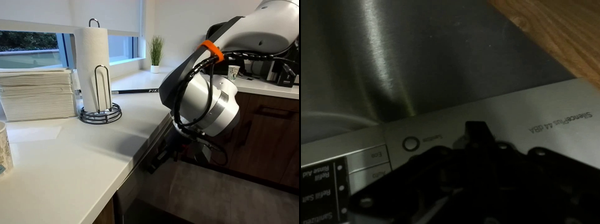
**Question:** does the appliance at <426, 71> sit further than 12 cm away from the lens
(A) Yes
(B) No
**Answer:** (A)

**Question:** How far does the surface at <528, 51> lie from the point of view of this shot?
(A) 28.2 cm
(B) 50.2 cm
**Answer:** (A)

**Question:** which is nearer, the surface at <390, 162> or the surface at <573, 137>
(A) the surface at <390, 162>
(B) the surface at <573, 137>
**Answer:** (A)

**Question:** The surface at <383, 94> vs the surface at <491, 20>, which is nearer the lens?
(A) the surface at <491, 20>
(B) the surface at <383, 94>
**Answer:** (B)

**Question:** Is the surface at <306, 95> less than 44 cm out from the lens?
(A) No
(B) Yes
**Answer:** (B)

